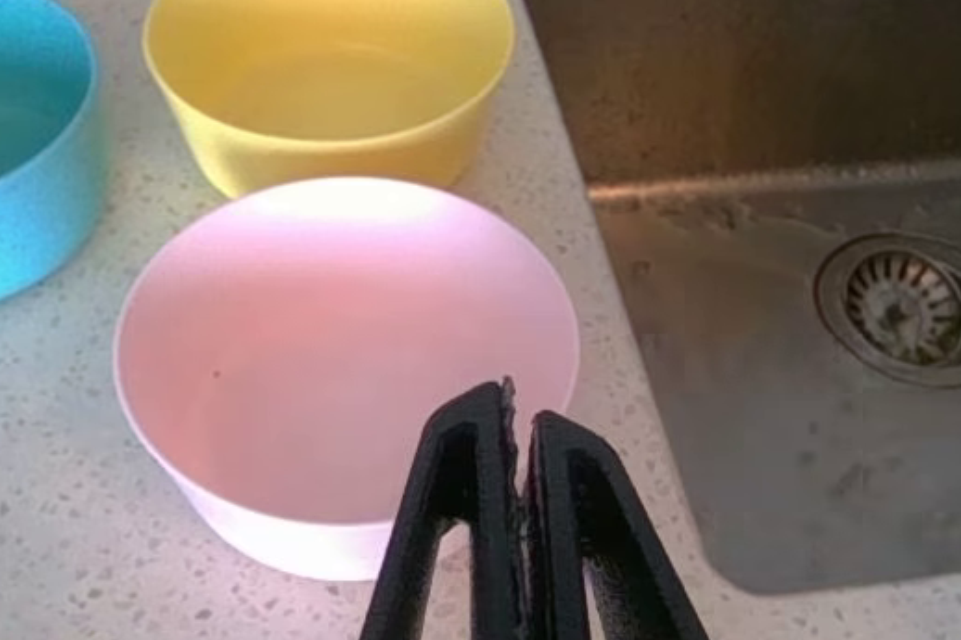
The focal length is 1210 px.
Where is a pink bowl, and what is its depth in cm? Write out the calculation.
Location: (316, 340)
Endpoints: (180, 490), (492, 213)
Span in the image = sqrt((492 - 180)**2 + (490 - 213)**2) = 417 px
Actual span ~ 11.8 cm
Depth = focal length * actual span / span in the image = 1210 * 11.8 / 417 = 34.2 cm
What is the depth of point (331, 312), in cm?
37.0
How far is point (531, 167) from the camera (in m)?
0.434
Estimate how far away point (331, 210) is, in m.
0.358
